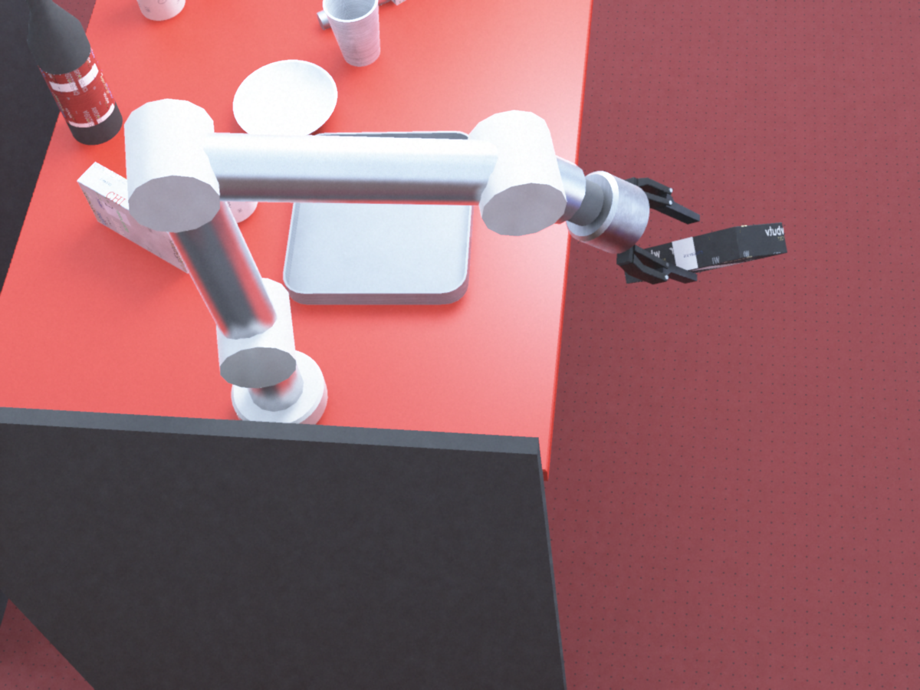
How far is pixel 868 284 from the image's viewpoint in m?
2.948

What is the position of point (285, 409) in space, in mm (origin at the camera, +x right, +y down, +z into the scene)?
(-214, 79, 1828)

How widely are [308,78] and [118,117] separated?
277mm

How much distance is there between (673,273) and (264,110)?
0.725m

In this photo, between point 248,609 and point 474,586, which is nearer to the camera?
point 474,586

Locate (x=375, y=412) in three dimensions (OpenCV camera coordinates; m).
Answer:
(-0.106, 0.084, 1.855)

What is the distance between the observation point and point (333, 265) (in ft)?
6.477

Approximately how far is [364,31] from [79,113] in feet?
1.356

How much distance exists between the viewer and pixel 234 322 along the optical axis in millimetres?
1654

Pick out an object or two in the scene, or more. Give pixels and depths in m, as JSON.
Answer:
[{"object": "box", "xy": [721, 248], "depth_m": 1.670}, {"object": "cup", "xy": [355, 29], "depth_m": 2.080}]

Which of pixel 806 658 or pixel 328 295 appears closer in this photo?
pixel 328 295

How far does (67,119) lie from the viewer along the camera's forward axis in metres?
2.091

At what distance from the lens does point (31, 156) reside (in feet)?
9.118

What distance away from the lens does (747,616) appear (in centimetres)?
261.7

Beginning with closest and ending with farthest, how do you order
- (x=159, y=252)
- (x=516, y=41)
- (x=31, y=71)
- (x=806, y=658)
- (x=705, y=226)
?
(x=159, y=252), (x=516, y=41), (x=806, y=658), (x=31, y=71), (x=705, y=226)

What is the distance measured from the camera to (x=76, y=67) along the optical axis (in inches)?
78.78

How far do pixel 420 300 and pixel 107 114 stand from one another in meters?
0.548

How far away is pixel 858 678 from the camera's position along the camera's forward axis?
254.0 cm
